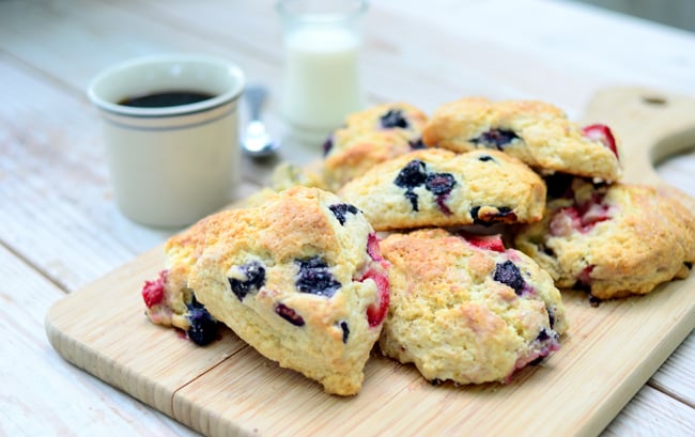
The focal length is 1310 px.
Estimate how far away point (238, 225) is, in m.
0.561
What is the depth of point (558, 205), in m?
0.616
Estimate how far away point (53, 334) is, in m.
0.583
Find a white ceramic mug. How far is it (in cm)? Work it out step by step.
Pixel: (171, 136)
Edges: (167, 55), (175, 225)
Size in pixels = √((175 - 167)² + (225 - 55)²) = 170 px
True size ≈ 9.0 cm
Depth = focal length · true size / size in pixels = 1310 · 9.0 / 170 = 69.4 cm
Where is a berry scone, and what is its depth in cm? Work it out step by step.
Pixel: (298, 283)
Edges: (230, 213), (367, 358)
Size in pixels = √((367 - 230)² + (358 - 213)²) = 199 px
True size ≈ 8.4 cm
Depth = focal length · true size / size in pixels = 1310 · 8.4 / 199 = 55.3 cm
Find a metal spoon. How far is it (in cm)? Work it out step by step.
Pixel: (257, 126)
Edges: (253, 86), (260, 157)
Size in pixels = √((260 - 253)² + (157 - 86)²) = 71 px
True size ≈ 4.3 cm
Depth = focal length · true size / size in pixels = 1310 · 4.3 / 71 = 79.3 cm
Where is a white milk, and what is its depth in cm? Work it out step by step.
Pixel: (321, 77)
Edges: (317, 129), (325, 27)
Size in pixels = √((325 - 317)² + (129 - 27)²) = 102 px
True size ≈ 6.1 cm
Depth = focal length · true size / size in pixels = 1310 · 6.1 / 102 = 78.3 cm
